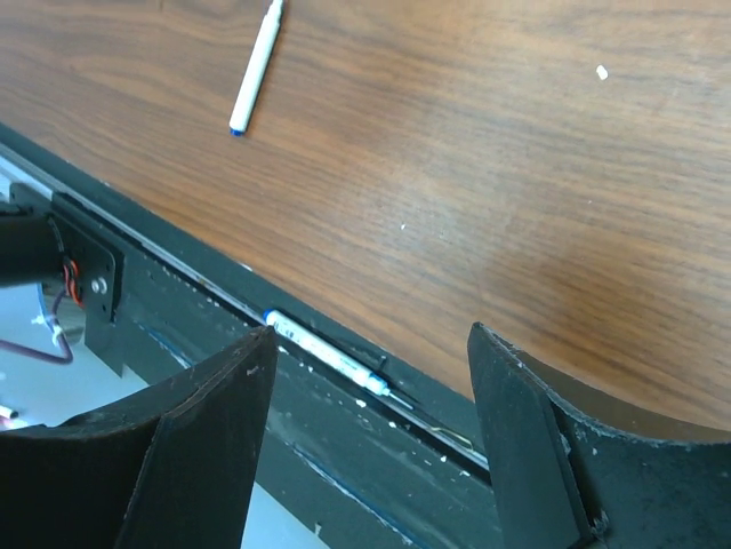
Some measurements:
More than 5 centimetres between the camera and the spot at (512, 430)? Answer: yep
